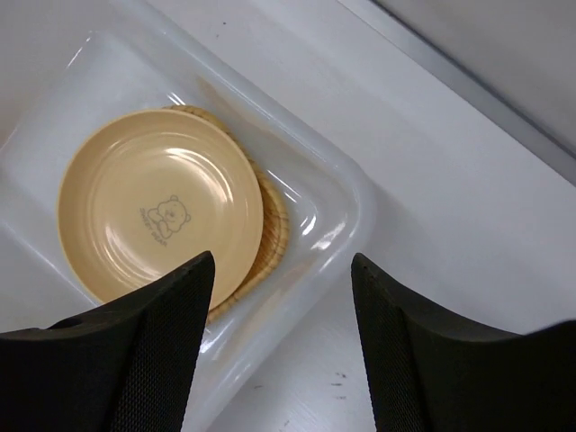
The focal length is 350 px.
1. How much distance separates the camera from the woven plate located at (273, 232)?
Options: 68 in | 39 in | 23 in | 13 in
13 in
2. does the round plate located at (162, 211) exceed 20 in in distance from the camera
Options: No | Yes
No
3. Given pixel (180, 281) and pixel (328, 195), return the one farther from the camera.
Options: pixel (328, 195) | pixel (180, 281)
pixel (328, 195)
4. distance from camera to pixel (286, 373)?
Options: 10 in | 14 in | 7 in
14 in
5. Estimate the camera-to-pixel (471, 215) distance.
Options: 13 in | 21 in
13 in
